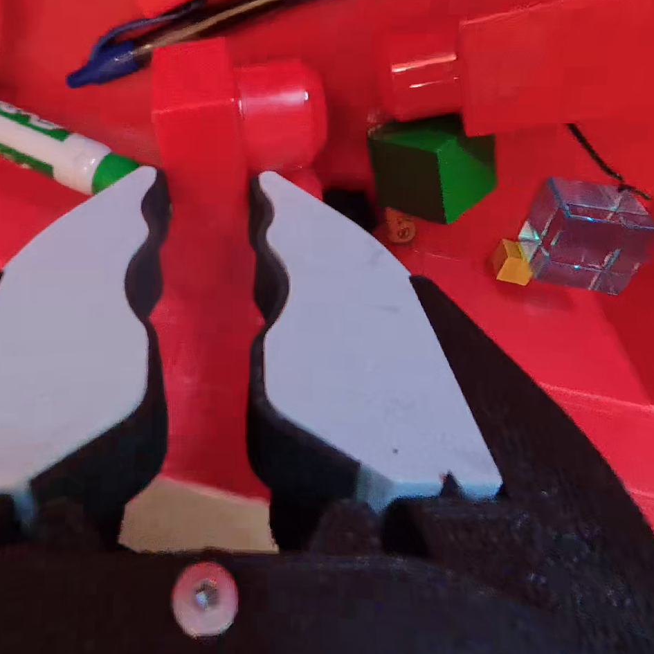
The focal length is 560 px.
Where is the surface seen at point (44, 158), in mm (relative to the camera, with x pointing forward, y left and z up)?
(161, 92, 54)

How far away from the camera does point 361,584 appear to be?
58mm

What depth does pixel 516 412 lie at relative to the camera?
0.082 m

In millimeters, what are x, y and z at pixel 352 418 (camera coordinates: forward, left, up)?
(76, -2, -11)

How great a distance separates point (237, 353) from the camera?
16.3 centimetres

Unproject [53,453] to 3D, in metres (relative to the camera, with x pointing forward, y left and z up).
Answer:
(0.065, 0.032, -0.015)

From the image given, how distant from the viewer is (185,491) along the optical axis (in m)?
0.355

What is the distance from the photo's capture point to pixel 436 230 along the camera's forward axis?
20.8cm

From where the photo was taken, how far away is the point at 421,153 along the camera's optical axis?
15.5cm

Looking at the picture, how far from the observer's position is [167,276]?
0.151 m

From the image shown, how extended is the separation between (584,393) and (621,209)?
0.056 metres

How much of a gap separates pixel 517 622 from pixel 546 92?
0.402ft

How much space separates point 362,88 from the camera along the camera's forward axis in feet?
0.561

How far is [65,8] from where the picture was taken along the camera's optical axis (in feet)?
0.496

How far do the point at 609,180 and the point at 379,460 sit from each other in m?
0.159
